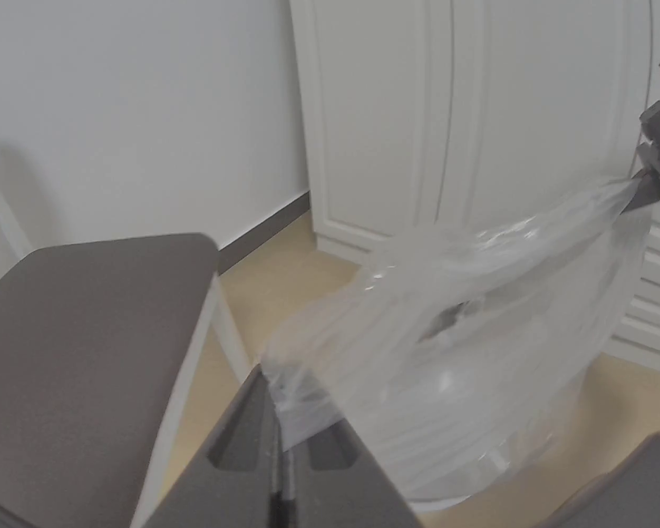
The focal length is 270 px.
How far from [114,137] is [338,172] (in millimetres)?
603

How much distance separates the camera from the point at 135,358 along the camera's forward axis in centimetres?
18.2

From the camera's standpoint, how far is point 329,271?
926 millimetres

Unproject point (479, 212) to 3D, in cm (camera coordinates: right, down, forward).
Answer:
(35.8, -11.1, 61.4)

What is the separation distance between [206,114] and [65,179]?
0.41 metres

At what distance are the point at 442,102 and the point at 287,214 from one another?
759mm

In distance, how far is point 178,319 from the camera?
219 millimetres

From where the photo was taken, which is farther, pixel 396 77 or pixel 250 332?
pixel 250 332

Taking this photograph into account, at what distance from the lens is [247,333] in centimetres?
72.9

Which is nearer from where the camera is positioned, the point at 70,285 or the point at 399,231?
the point at 70,285

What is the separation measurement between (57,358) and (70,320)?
49mm

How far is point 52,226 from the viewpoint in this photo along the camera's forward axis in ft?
1.33

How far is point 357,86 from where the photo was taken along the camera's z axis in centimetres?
58.1

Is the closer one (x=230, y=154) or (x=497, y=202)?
(x=497, y=202)

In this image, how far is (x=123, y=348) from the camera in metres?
0.19

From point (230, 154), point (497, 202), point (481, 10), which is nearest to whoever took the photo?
point (481, 10)

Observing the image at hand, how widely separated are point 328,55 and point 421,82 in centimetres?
24.3

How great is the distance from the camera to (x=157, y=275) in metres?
0.26

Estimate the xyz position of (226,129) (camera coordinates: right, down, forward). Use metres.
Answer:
(-0.304, -0.405, 0.719)

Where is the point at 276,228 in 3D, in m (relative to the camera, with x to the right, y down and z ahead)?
(-0.217, -0.141, 1.093)

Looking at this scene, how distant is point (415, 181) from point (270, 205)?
0.57 metres

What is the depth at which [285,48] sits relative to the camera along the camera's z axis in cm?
76.8

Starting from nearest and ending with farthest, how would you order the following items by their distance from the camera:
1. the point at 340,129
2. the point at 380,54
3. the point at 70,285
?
the point at 70,285 < the point at 380,54 < the point at 340,129
